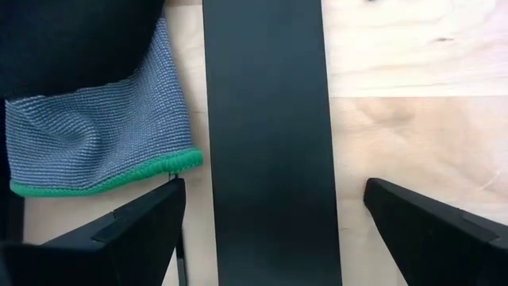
> Suppose two copies of the green hem slid sideways at the same speed in opposite directions. Which way, right or left, is the one that exits the photo last going?
right
> Scanning the photo from right to left, which object comes up first: the black bar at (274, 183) or the green hem?
the black bar
